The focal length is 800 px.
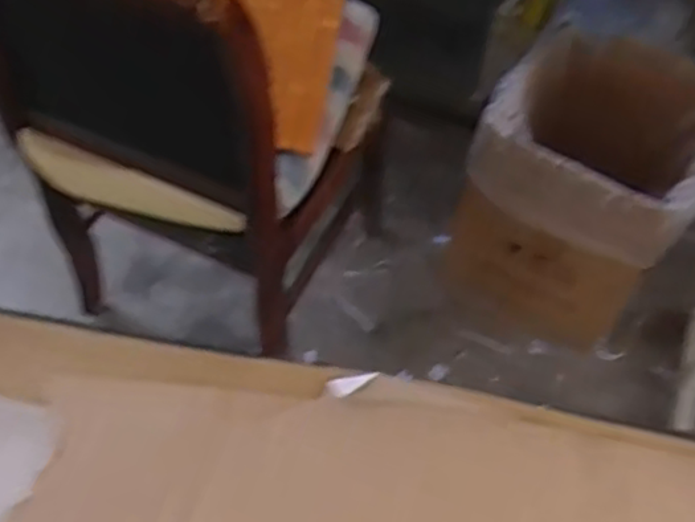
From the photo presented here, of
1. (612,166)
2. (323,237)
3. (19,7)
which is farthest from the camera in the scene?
(612,166)

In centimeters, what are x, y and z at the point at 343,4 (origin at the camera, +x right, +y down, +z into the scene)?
(-0.7, -42.5, 134.0)

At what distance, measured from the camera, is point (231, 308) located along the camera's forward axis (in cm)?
158.5

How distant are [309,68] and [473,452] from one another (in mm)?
800

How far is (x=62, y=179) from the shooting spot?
1186 millimetres

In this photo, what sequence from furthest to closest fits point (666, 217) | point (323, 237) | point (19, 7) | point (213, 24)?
point (323, 237) > point (666, 217) > point (19, 7) > point (213, 24)

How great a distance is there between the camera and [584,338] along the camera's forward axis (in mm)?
1503

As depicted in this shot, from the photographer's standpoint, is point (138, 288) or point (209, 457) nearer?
point (209, 457)

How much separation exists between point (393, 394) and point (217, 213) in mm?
557

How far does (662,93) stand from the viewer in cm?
149.8

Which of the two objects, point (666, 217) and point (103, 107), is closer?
point (103, 107)

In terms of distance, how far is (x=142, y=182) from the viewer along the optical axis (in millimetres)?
1132

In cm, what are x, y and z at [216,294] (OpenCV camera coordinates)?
(-26.2, 6.8, 159.4)

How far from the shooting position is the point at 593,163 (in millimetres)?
1587

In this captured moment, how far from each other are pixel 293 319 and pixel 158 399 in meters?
0.870

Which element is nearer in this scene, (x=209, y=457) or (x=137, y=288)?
(x=209, y=457)

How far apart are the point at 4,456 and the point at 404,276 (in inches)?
45.10

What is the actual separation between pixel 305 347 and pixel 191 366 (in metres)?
0.882

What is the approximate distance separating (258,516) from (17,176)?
1.350 m

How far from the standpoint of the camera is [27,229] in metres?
1.688

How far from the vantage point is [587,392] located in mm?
1499

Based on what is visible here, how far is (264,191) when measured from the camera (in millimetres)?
1063

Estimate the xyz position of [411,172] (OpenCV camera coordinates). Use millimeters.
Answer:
(160, -221, 2020)
